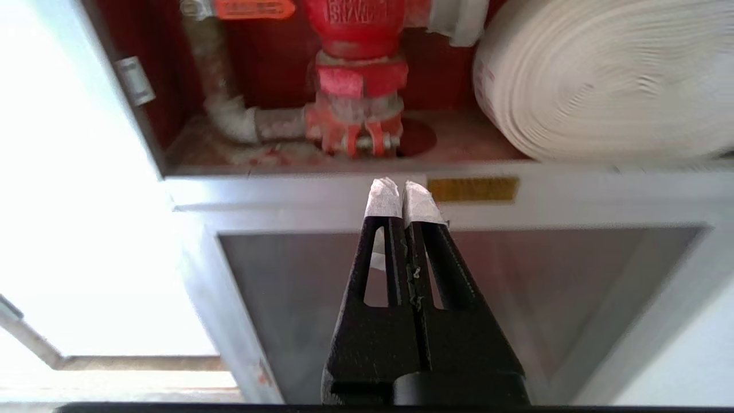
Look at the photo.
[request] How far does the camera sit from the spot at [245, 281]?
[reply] Approx. 0.479m
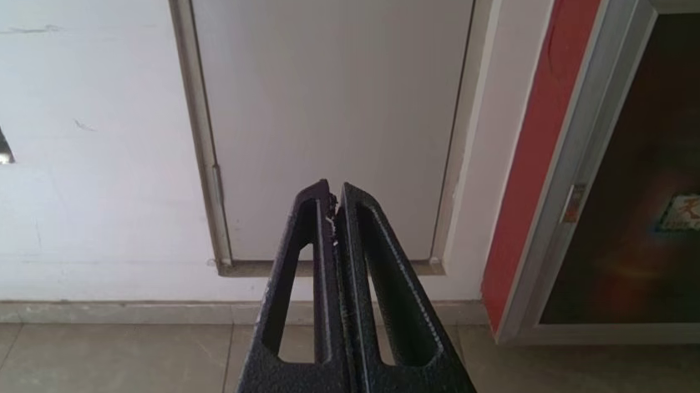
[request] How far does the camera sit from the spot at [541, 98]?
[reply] Approx. 1.025m
